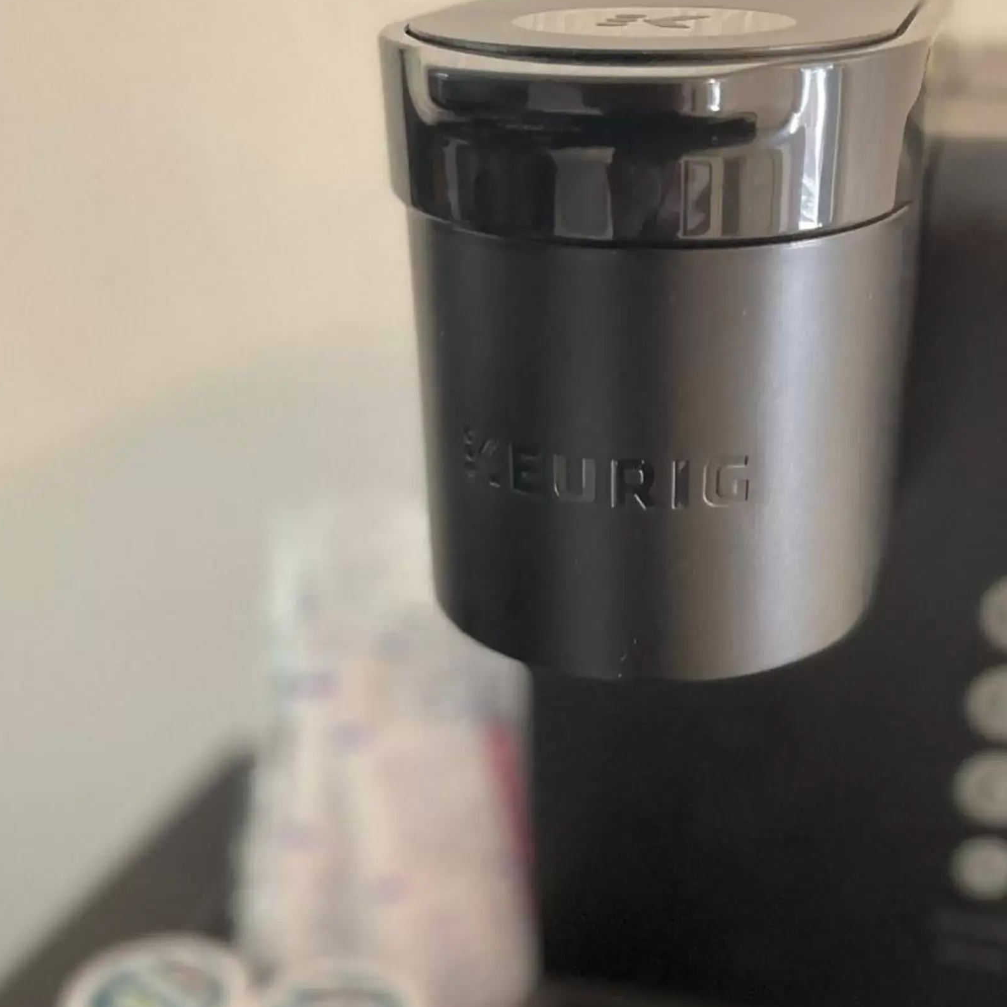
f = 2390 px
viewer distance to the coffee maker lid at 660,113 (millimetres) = 397
